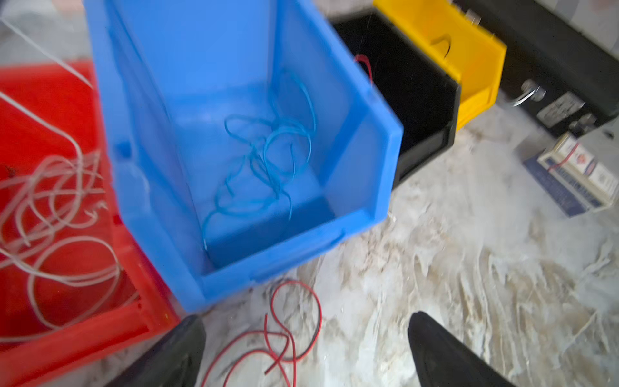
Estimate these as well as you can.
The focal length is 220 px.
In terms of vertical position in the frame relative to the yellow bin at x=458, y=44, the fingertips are further down.
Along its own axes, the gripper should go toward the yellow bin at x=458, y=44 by 212mm to the right and 134mm up.
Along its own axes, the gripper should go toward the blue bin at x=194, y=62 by 110mm to the left and 106mm up.
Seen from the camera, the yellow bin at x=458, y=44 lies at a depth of 300mm.
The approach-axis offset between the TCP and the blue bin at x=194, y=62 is 186mm.
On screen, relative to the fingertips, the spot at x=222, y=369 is lower.
